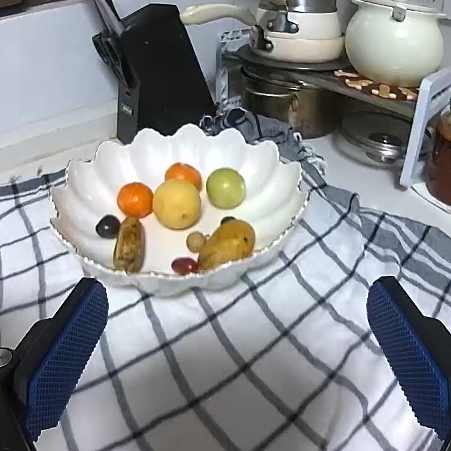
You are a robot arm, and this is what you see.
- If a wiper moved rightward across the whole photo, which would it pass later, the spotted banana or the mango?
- The mango.
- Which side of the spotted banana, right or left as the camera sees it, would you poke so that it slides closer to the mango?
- Left.
